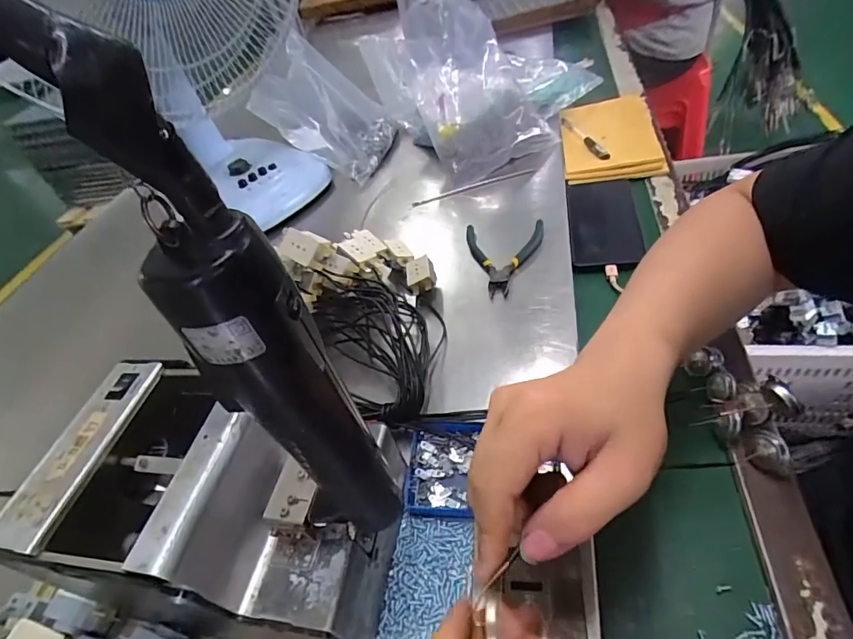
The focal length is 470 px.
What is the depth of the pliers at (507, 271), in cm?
52.0
